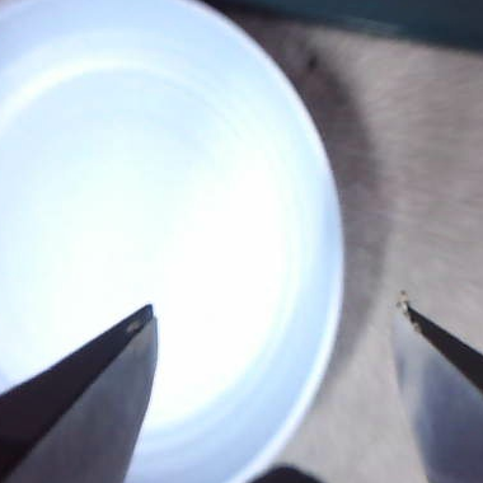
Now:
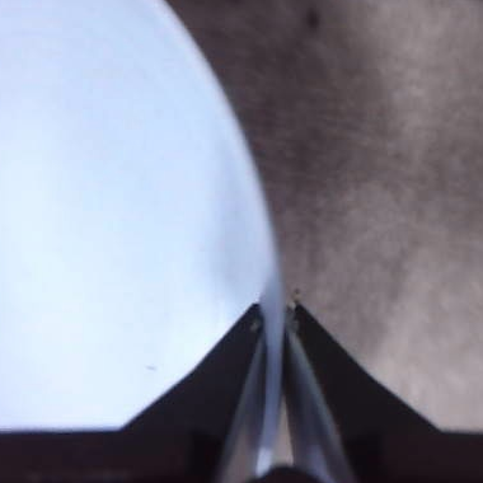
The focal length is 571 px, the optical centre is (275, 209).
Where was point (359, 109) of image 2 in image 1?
[347, 129]
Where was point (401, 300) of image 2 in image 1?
[381, 277]
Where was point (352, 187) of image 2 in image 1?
[342, 188]
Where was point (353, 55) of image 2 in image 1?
[343, 90]
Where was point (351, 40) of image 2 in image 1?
[341, 79]
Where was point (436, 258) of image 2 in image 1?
[407, 242]
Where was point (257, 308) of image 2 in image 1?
on the gripper
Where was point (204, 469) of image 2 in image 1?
on the gripper
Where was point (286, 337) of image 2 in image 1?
on the gripper
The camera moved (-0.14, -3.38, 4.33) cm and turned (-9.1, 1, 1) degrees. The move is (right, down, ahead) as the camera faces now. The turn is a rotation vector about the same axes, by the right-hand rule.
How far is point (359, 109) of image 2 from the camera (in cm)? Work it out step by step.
Match in image 1: (347, 129)
Lens distortion: small
With the camera's turn undone = (347, 129) rotated by (9.1, -1, -1) degrees = (337, 33)
Parallax in y = 33 − 109 = -76 px
Pixels from centre = 33 − 209 = -176 px
Depth = (focal length × move down − pixels from centre × move ahead) ÷ parallax = (571 × (-3.38) − (-176) × 4.33) ÷ (-76) = (-1929.98 − (-762.08)) ÷ (-76) = -1167.9 ÷ (-76) = 15.4 cm
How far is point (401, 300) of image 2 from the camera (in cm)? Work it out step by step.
Match in image 1: (381, 277)
Lens distortion: small
With the camera's turn undone = (381, 277) rotated by (9.1, -1, -1) degrees = (370, 184)
Parallax in y = 184 − 300 = -116 px
Pixels from centre = 184 − 209 = -25 px
Depth = (focal length × move down − pixels from centre × move ahead) ÷ parallax = (571 × (-3.38) − (-25) × 4.33) ÷ (-116) = (-1929.98 − (-108.25)) ÷ (-116) = -1821.73 ÷ (-116) = 15.7 cm
